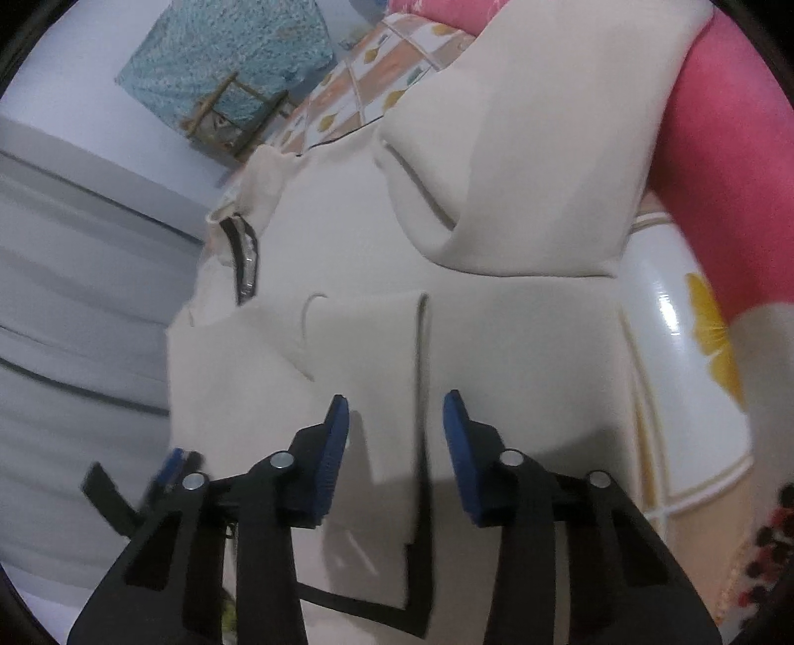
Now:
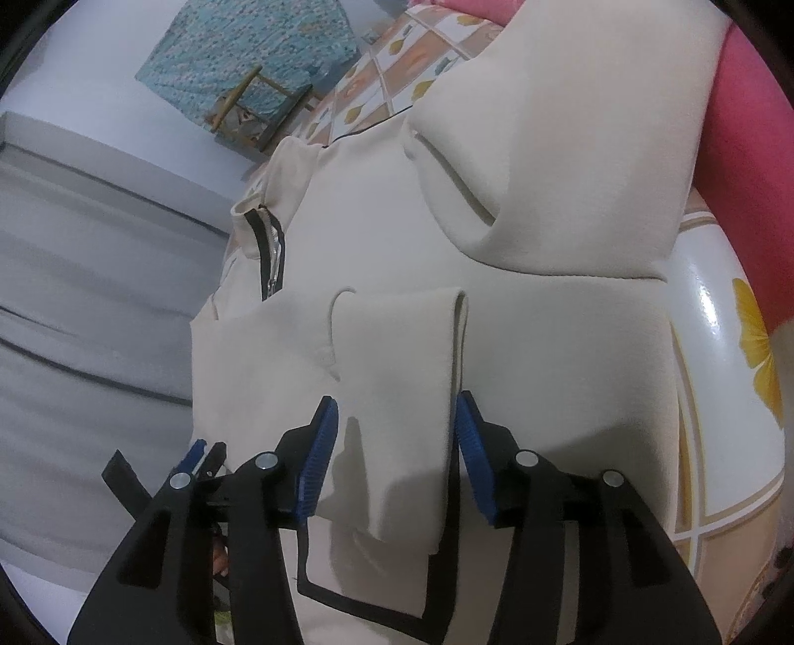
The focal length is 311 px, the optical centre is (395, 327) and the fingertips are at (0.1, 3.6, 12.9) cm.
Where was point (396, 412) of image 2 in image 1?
[369, 409]
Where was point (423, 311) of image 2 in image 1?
[390, 313]
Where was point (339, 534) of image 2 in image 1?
[331, 532]
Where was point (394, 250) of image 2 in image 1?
[363, 255]
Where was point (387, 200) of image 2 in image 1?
[357, 208]
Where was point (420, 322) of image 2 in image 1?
[388, 324]
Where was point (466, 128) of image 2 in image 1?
[432, 139]
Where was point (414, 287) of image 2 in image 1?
[381, 291]
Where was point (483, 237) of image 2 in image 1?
[444, 242]
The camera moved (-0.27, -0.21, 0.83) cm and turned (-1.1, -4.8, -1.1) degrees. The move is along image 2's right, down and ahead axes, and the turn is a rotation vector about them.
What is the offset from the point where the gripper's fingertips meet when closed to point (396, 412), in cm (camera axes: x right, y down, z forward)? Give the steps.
Same point in image 1: (369, 409)
Lens distortion: too large to triangulate
Estimated depth ≈ 12.6 cm
Right of the camera = (x - centre x) × depth / focal length = (396 - 395) × 12.6 / 311 = 0.0 cm
Down from the camera = (y - centre y) × depth / focal length = (412 - 327) × 12.6 / 311 = 3.4 cm
Offset = (right, down, depth) - fingertips = (0.0, 3.4, 12.6) - (0.1, 3.6, 12.9) = (-0.1, -0.2, -0.3) cm
Would closing now pinch that exact spot? yes
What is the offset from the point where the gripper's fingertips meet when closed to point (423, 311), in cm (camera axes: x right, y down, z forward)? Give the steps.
Same point in image 1: (390, 313)
Lens distortion: small
Corrected for the turn = (390, 313) rotated by (1.1, 4.8, 1.1) degrees = (416, 307)
Disparity in x = 416 - 423 = -7 px, too small to triangulate
Estimated depth ≈ 12.6 cm
Right of the camera = (x - centre x) × depth / focal length = (423 - 395) × 12.6 / 311 = 1.1 cm
Down from the camera = (y - centre y) × depth / focal length = (311 - 327) × 12.6 / 311 = -0.6 cm
Offset = (right, down, depth) - fingertips = (1.1, -0.6, 12.6) - (0.1, 3.6, 12.9) = (1.0, -4.2, -0.3) cm
Would closing now pinch that exact spot? no
